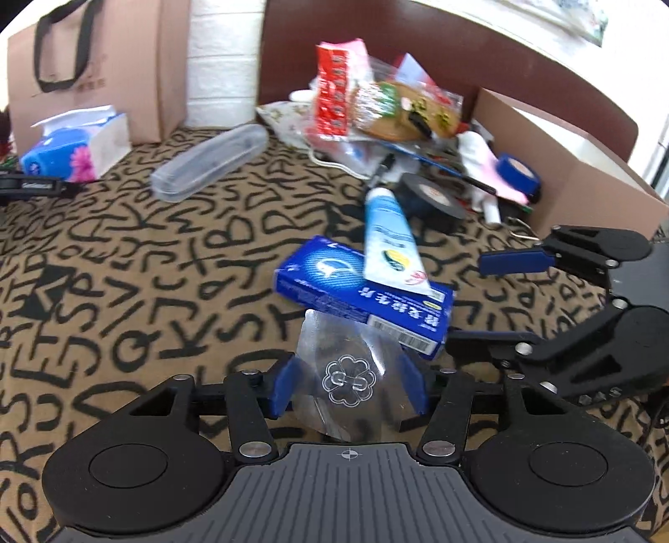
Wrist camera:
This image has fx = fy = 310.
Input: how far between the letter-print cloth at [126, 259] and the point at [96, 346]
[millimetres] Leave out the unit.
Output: 81
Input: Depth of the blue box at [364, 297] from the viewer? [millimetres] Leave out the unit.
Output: 191
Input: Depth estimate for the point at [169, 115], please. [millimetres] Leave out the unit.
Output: 352
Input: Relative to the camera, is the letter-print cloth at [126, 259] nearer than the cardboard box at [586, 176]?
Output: Yes.
